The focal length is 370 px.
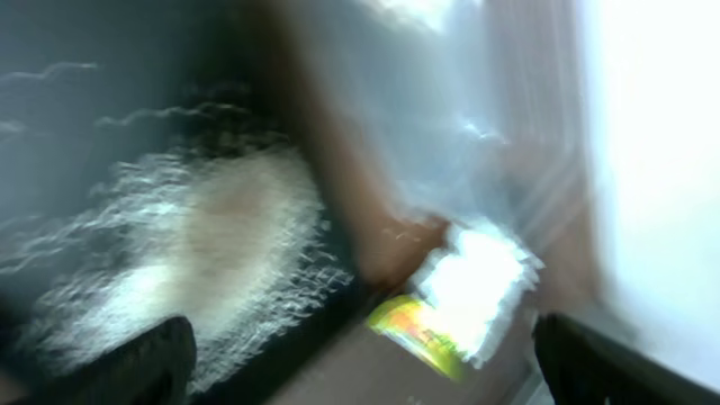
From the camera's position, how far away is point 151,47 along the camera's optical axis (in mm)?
192

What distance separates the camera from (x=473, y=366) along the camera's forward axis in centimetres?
49.3

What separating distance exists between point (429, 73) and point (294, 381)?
290 millimetres

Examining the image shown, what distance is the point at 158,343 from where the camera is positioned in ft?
0.26

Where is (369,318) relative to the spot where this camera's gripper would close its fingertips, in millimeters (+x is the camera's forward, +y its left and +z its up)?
(250, -7, -76)

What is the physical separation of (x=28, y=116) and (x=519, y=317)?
1.907 feet

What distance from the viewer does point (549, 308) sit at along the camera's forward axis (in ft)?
1.98

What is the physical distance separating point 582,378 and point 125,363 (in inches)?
3.63

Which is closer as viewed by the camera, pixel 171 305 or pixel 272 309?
pixel 171 305

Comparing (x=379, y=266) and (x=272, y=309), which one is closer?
(x=272, y=309)

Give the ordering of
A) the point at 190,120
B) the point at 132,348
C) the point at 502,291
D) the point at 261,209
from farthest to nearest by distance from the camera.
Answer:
the point at 502,291, the point at 261,209, the point at 190,120, the point at 132,348

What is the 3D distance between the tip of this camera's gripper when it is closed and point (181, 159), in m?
0.17

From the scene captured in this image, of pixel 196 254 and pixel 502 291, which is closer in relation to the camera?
pixel 196 254

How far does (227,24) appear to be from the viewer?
211mm

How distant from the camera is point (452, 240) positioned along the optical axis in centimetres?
39.7

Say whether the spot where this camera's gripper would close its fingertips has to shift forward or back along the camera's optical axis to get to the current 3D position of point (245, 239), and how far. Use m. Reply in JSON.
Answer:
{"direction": "forward", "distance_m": 0.154}

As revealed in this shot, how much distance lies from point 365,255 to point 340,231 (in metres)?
0.04

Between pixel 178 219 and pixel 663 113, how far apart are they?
0.54 meters

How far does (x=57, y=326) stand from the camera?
0.644 feet

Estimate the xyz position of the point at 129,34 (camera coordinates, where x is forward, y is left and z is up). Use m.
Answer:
(0.185, 0.120, 0.087)

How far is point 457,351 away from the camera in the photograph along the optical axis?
17.57 inches

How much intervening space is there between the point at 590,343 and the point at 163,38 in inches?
8.96

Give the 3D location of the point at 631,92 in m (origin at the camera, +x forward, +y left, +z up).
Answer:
(0.448, -0.333, 0.137)

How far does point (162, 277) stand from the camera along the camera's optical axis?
221 mm

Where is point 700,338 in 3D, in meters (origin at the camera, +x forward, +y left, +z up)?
(0.620, -0.577, -0.231)

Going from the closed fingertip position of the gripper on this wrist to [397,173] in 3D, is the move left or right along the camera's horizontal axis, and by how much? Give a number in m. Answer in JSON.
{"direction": "right", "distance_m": 0.031}

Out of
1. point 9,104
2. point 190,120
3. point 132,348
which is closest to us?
point 132,348
